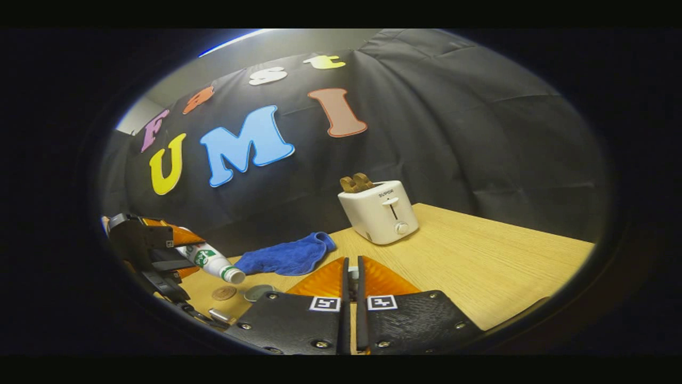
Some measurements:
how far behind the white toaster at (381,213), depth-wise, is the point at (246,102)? 178 millimeters.
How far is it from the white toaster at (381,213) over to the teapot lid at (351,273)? 217 millimeters.
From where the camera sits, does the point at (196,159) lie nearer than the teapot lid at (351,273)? No.
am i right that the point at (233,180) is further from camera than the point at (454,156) Yes.
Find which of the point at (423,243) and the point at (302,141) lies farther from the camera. The point at (302,141).
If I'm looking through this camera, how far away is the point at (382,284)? 93 millimeters.
